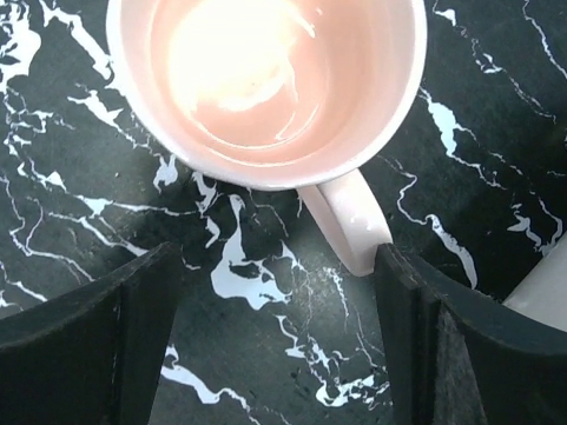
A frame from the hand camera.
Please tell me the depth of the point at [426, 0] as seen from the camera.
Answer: Close to 8.6 inches.
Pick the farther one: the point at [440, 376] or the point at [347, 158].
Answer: The point at [347, 158] is the farther one.
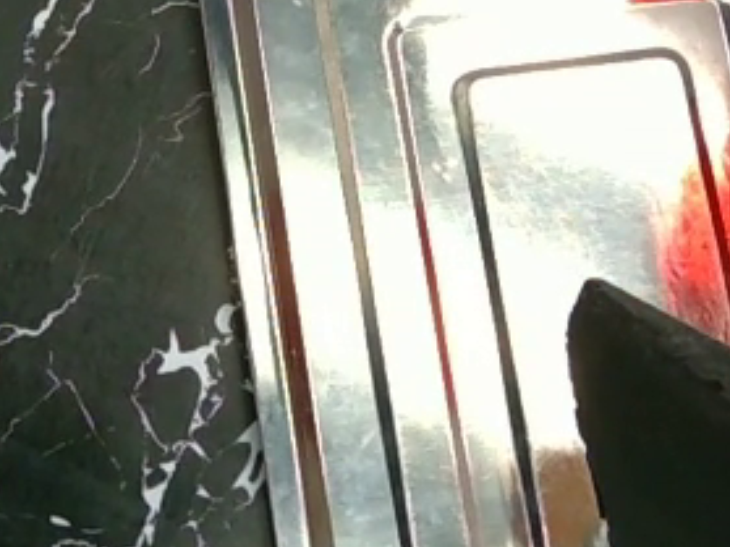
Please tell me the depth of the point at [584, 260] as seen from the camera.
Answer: Close to 14.3 inches.
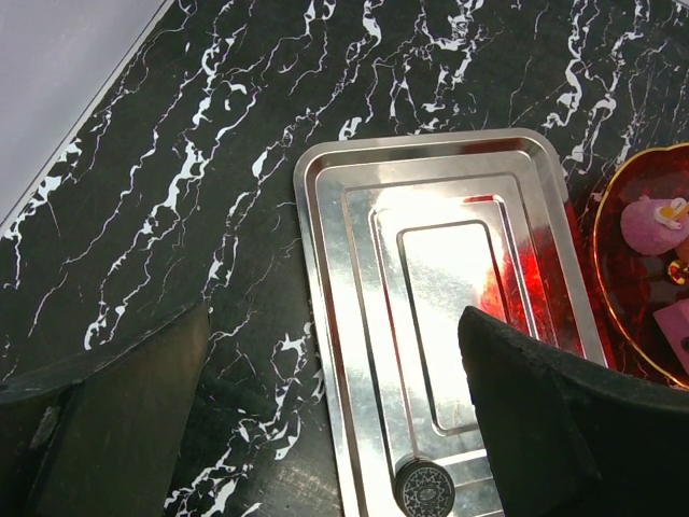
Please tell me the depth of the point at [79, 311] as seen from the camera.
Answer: Close to 12.8 inches.
